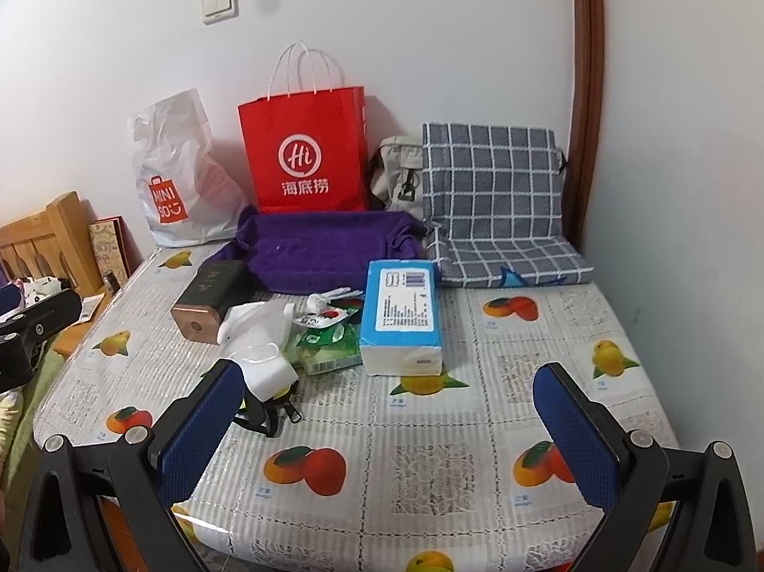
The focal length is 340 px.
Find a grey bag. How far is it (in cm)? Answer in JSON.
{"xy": [396, 167], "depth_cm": 64.1}
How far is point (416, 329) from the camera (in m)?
0.37
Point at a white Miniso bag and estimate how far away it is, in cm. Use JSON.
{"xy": [193, 202], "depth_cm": 57.7}
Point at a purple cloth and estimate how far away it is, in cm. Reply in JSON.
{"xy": [316, 252], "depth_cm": 61.2}
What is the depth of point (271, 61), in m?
0.61
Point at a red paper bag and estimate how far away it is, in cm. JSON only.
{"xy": [303, 140], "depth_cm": 59.4}
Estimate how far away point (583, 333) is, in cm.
41.7
